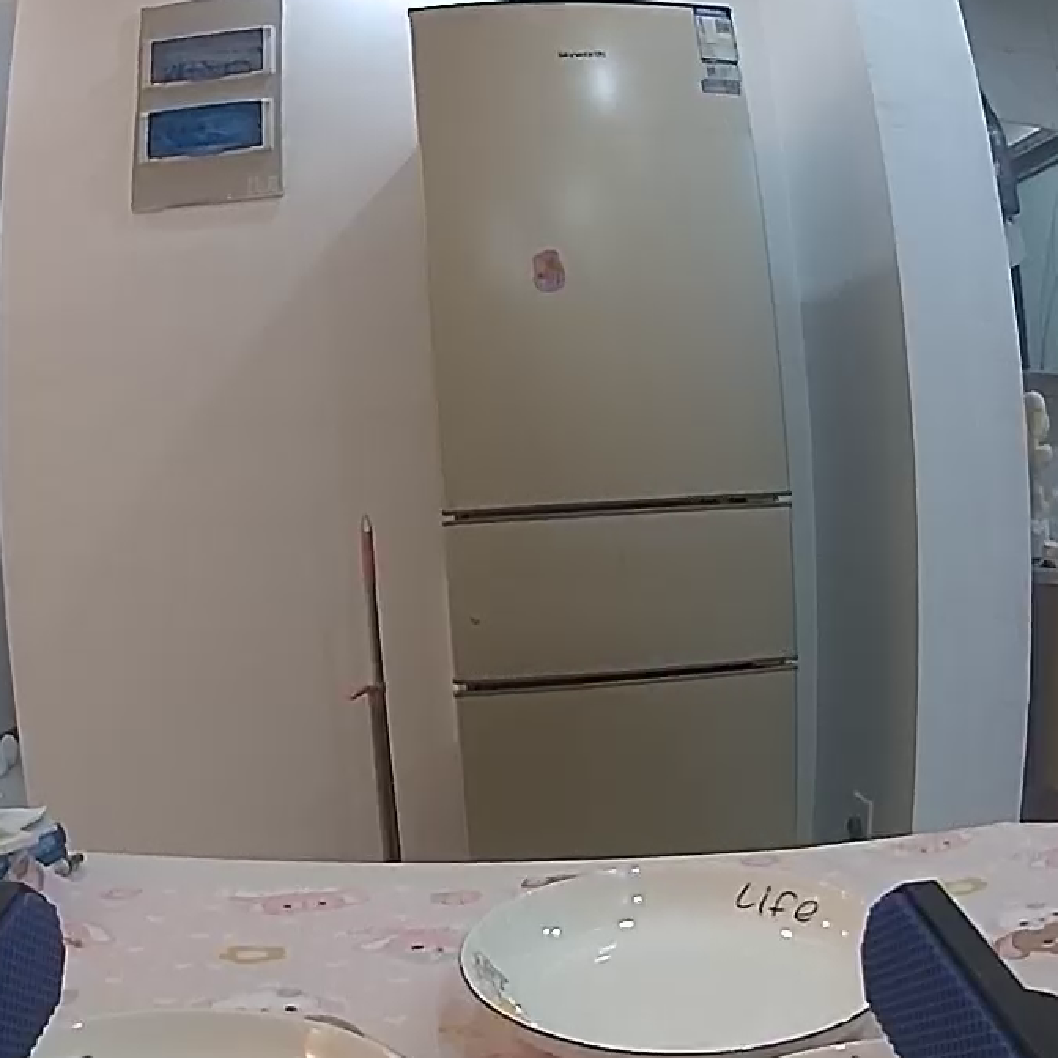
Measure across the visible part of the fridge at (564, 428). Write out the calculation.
True span ≈ 51.1 cm
Edge pixels: (439, 437), (782, 415)
Span in the image = √((782 − 439)² + (437 − 415)²) = 344 px
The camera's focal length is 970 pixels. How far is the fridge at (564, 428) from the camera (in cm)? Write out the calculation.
Depth = focal length × true span ÷ span in the image = 970 × 51.1 ÷ 344 = 144.1 cm
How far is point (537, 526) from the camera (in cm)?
137.7
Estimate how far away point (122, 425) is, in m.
1.840
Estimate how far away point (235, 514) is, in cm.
185.4
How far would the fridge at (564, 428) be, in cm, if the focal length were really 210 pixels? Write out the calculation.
Depth = focal length × true span ÷ span in the image = 210 × 51.1 ÷ 344 = 31.2 cm
